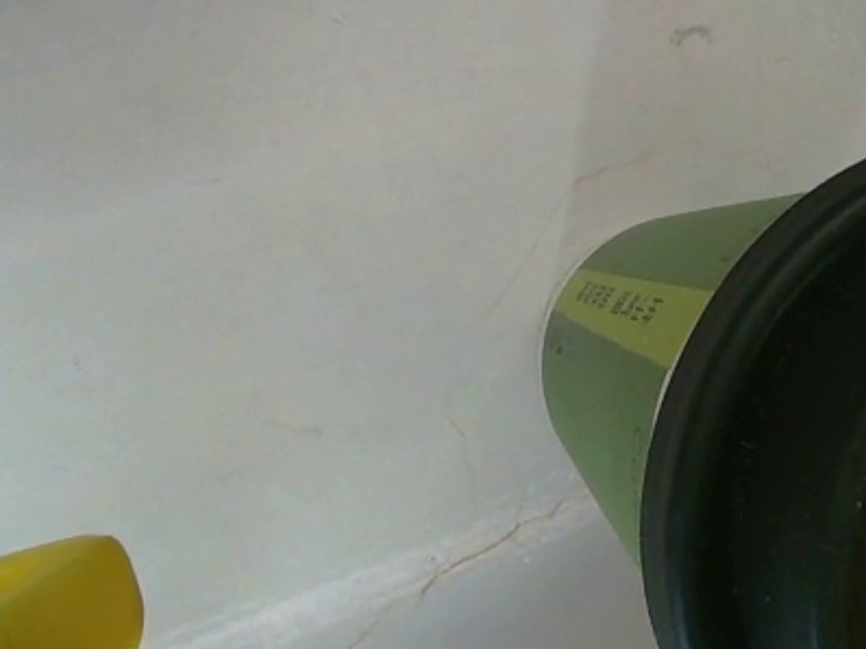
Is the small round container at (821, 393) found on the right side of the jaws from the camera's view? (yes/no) Yes
